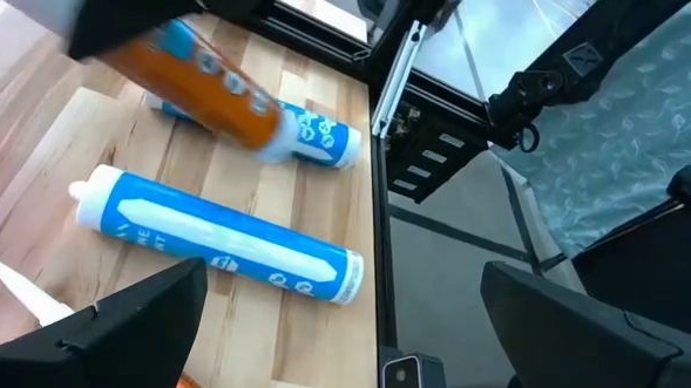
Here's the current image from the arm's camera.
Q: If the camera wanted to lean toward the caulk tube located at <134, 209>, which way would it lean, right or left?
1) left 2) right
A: 1)
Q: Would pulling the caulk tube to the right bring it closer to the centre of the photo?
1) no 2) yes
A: 2)
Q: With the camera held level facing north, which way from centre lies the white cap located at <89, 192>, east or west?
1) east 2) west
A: 2)
